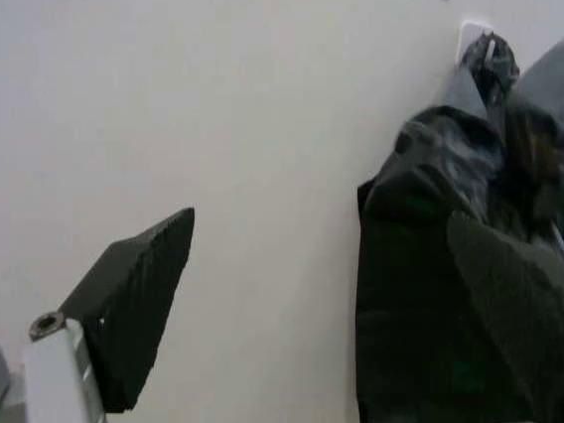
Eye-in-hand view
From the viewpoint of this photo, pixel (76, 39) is 40.3cm away.
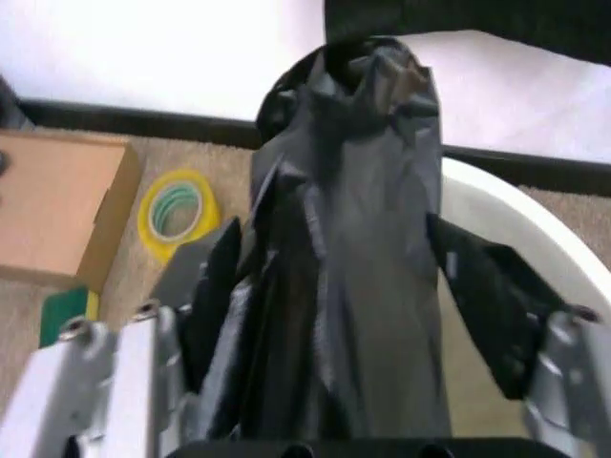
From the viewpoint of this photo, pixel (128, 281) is 48.9cm away.
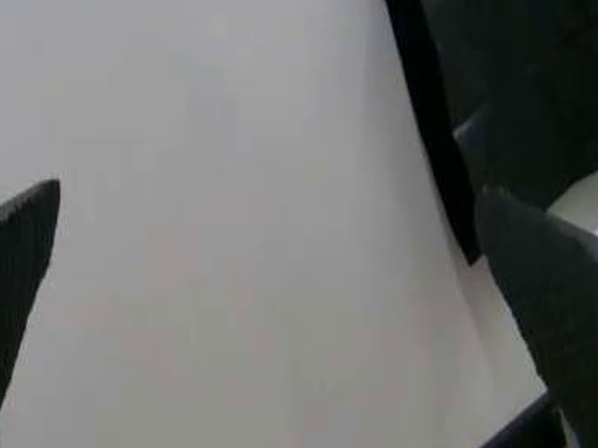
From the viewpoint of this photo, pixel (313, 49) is 50.7cm away.
